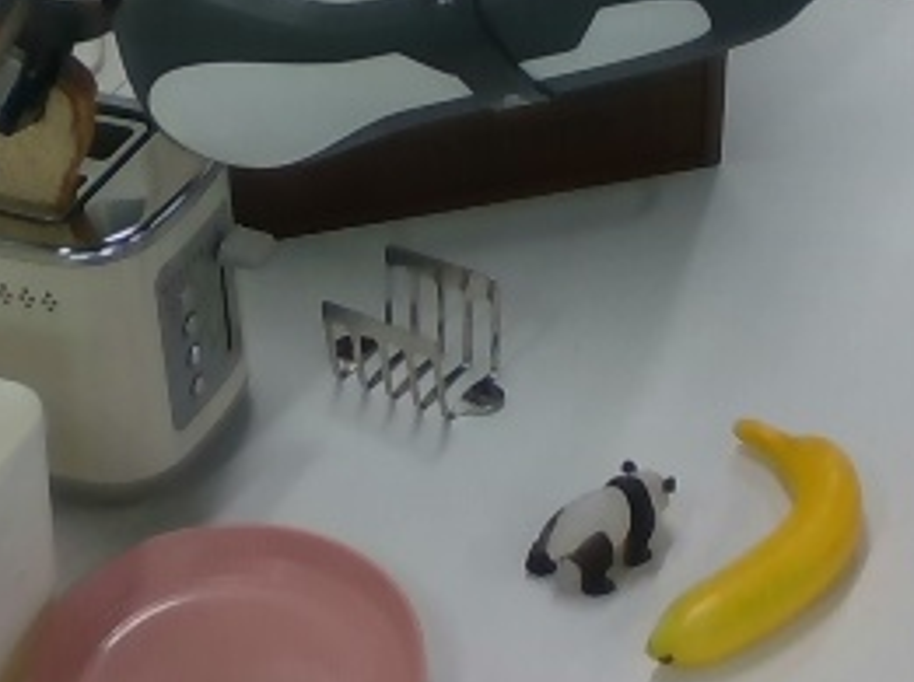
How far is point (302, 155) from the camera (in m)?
0.775
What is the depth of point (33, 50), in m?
0.951
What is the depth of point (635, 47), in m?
0.699
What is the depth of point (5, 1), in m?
0.925
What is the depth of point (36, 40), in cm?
94.2
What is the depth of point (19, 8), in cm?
92.3
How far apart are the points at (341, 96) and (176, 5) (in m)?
0.066
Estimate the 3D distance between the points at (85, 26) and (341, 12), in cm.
22.9
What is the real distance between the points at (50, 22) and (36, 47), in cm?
2.9
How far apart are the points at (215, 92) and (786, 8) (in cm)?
19.6
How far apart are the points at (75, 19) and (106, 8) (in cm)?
1.4
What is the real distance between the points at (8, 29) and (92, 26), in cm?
3.9
